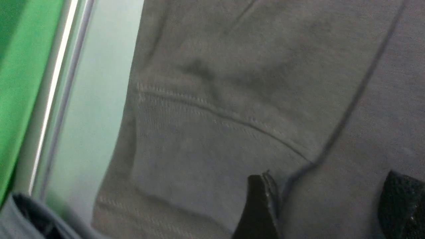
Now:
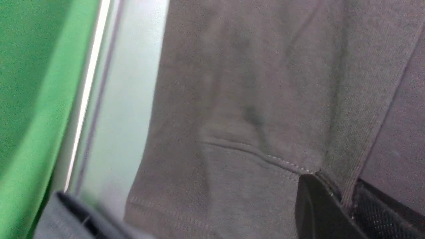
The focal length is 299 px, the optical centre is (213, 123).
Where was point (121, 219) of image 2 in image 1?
[88, 225]
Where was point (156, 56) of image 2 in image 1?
[135, 39]
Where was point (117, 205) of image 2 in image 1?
[84, 208]
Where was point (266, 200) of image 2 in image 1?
hidden
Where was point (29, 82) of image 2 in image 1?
out of view
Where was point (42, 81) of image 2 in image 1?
[3, 64]
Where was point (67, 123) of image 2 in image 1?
[33, 113]
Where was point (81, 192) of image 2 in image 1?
[46, 194]
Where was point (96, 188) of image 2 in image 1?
[62, 188]
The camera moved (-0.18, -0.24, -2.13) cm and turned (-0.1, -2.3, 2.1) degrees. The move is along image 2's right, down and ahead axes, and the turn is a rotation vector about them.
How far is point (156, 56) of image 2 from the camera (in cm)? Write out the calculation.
Match in image 1: (135, 39)
Lens distortion: small
With the camera's turn undone = (135, 39) rotated by (0.1, 2.3, -2.1) degrees = (145, 42)
Shift in y = 42 − 56 = -14 px
Pixels from centre = 42 − 123 = -81 px
Depth = (focal length × move down − pixels from centre × move ahead) ÷ shift = (299 × (-0.24) − (-81) × (-2.13)) ÷ (-14) = (-71.76 − 172.53) ÷ (-14) = -244.29 ÷ (-14) = 17.4 cm
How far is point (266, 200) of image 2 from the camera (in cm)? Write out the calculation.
Match in image 1: hidden, so can't triangulate
Depth ≈ 15.7 cm
